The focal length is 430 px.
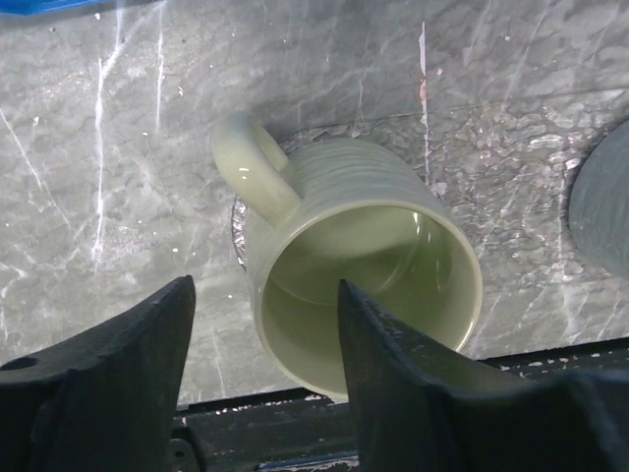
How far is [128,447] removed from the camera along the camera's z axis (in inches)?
3.26

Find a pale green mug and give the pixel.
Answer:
(359,275)

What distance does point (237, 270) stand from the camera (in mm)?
255

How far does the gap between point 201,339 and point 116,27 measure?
18.6cm

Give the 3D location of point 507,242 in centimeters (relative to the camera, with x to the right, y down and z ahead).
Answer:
(11.8, 0.4, 26.8)

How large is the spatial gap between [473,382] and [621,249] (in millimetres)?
208

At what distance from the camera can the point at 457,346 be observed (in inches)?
6.95

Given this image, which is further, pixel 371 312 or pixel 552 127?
pixel 552 127

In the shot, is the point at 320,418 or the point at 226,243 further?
the point at 320,418

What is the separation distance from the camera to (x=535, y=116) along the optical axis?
0.785 feet

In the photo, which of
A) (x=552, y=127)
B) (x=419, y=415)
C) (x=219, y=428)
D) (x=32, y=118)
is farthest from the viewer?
(x=219, y=428)

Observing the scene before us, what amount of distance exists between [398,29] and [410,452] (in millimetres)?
202

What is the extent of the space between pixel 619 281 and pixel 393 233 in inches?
6.31

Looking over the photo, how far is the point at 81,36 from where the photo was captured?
0.644 ft

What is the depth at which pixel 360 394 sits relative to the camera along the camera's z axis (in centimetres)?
10.7

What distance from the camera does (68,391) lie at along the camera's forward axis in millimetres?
59

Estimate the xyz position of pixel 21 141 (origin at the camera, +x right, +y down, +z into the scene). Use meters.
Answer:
(-0.155, -0.050, 0.211)

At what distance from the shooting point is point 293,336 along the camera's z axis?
205mm
